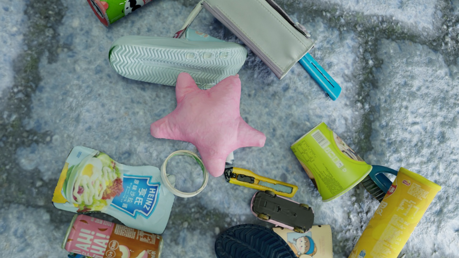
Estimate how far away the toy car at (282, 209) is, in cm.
61.5
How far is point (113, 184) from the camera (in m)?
0.542
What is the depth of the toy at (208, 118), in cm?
58.4
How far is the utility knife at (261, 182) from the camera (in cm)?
62.9
